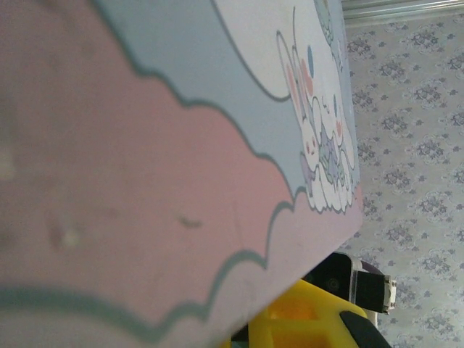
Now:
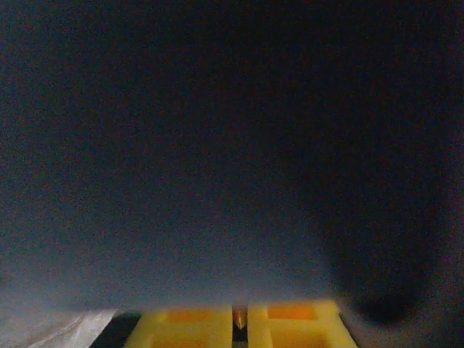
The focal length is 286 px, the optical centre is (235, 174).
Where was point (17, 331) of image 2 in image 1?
out of view
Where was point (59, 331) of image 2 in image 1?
out of view
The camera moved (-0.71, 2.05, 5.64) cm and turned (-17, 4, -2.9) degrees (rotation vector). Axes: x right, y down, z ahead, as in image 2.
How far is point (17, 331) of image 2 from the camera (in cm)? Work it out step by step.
Same point in image 1: out of view, so can't triangulate
Depth ≈ 8.9 cm
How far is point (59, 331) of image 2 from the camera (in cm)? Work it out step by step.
Same point in image 1: out of view, so can't triangulate
Depth ≈ 10.7 cm
